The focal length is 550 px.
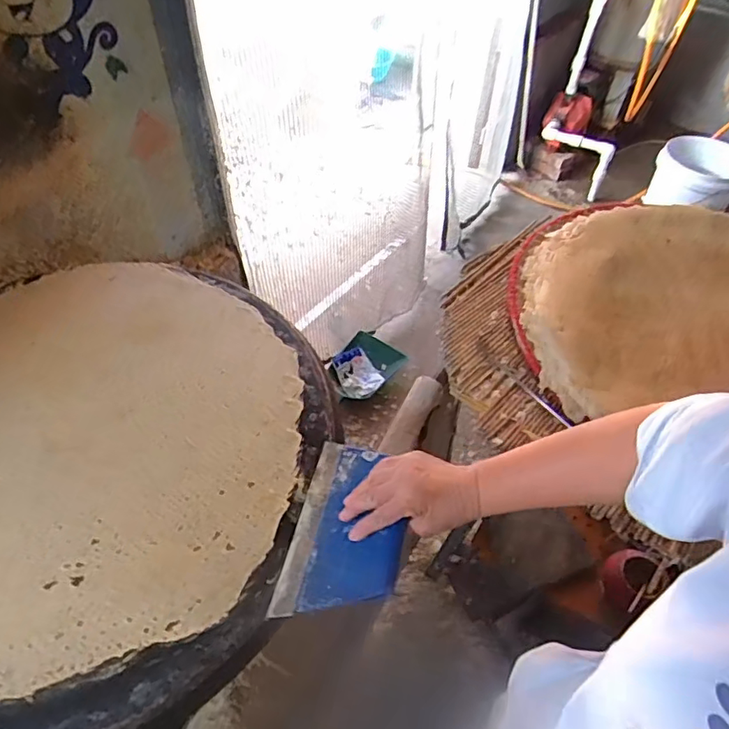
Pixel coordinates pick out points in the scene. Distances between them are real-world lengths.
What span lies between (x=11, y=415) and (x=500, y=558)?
875 mm

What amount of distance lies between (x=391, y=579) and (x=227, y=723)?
0.30 m

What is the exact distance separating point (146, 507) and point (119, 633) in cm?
12.3

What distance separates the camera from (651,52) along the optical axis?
2286 mm

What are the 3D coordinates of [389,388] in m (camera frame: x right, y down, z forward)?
(0.072, 0.070, 1.588)

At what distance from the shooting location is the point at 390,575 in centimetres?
50.2

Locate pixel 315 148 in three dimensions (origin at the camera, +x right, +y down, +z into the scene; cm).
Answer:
(-21.3, -94.6, 239.6)

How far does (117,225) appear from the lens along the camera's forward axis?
3.413 ft

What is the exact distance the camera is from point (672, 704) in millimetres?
251

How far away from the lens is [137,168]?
101.0 cm

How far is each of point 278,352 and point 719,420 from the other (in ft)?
1.69

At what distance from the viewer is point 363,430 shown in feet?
4.95

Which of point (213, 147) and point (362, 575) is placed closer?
point (362, 575)

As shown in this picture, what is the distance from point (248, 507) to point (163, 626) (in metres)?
0.14

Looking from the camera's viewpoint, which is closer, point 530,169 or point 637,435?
point 637,435

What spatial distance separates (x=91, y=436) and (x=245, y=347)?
21.3 cm

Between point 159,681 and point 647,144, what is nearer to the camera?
point 159,681

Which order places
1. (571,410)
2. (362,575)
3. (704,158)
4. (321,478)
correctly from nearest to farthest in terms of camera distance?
(362,575)
(321,478)
(571,410)
(704,158)

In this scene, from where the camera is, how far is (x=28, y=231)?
35.72 inches

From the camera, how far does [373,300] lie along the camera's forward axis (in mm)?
1687

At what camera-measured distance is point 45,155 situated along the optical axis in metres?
0.87

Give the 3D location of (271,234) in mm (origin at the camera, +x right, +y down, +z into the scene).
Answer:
(-217, -302, 1277)

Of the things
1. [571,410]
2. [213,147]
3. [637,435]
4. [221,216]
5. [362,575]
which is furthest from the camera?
[221,216]
